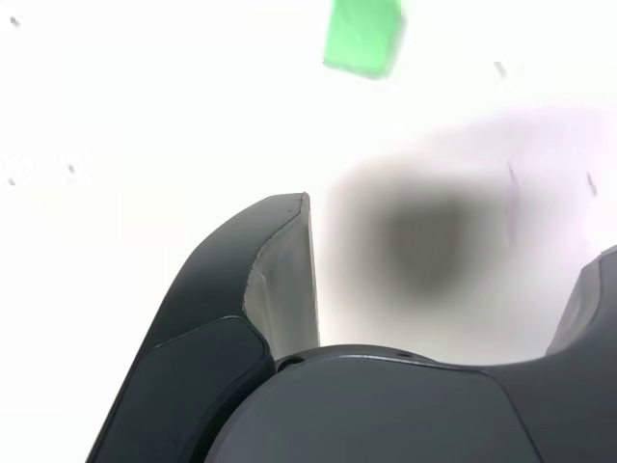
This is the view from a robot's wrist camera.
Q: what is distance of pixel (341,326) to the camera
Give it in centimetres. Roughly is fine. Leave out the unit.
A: 30
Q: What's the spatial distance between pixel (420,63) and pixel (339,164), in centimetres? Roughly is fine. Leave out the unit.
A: 8
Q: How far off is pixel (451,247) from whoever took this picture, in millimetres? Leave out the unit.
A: 273
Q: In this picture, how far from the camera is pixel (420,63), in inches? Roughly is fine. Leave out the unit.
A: 9
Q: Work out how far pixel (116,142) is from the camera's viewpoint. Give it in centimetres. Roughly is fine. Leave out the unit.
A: 28
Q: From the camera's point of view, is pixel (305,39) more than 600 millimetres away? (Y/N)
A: N.
